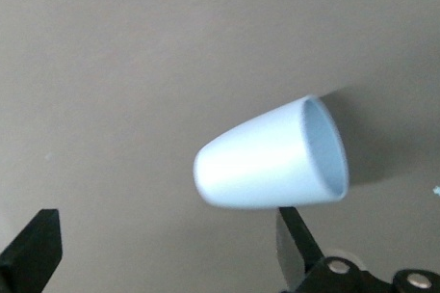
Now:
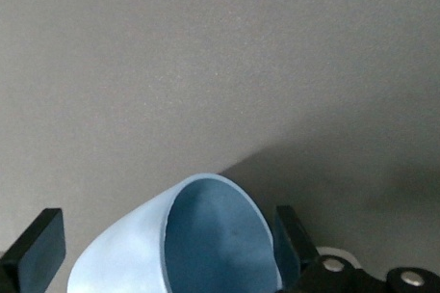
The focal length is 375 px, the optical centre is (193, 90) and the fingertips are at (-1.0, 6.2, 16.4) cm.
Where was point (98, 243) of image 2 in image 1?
[227, 136]
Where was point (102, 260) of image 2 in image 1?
[239, 142]
